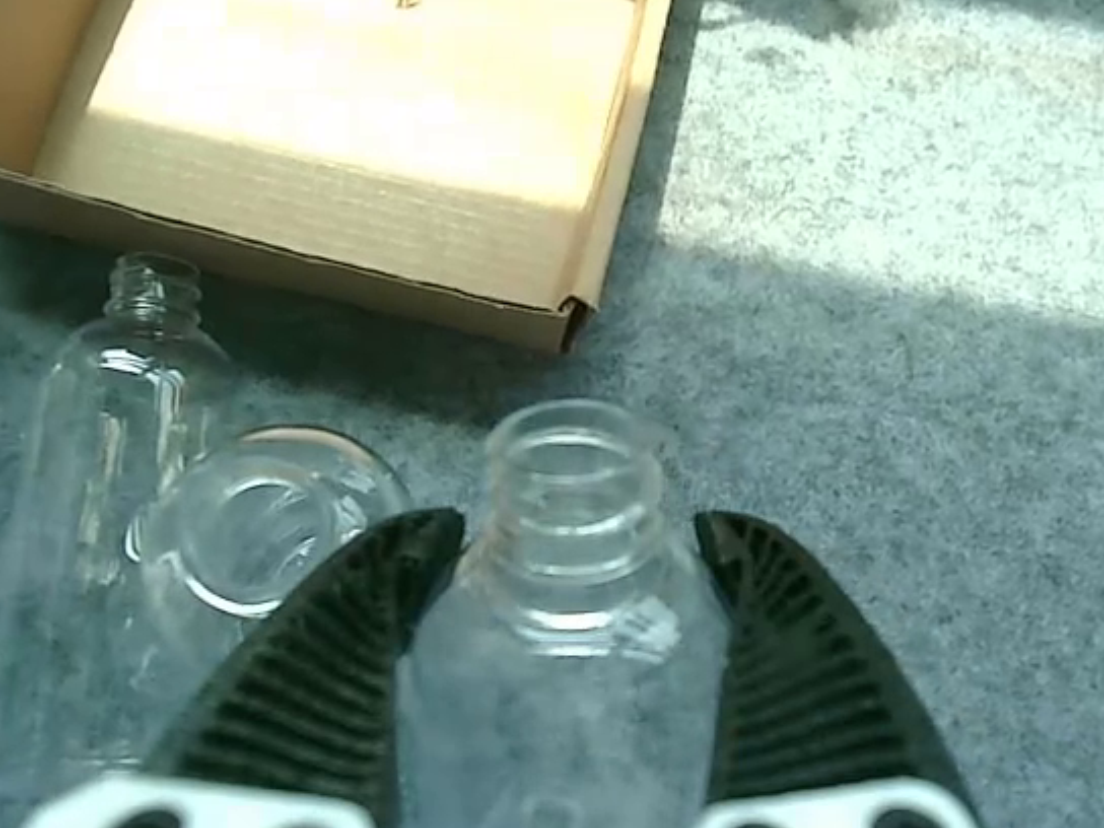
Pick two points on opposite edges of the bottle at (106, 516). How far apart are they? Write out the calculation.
Real span ≈ 12.3 cm
Edges: (60, 788), (152, 256)
Span in pixels = √((152 - 60)² + (788 - 256)²) = 540 px
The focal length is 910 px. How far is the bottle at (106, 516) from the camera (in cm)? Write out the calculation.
Depth = focal length · real span / span in pixels = 910 · 12.3 / 540 = 20.7 cm
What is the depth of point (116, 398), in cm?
22.1
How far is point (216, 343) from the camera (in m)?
0.227
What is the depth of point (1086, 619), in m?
0.233
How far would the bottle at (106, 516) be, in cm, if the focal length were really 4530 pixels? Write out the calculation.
Depth = focal length · real span / span in pixels = 4530 · 12.3 / 540 = 103.2 cm
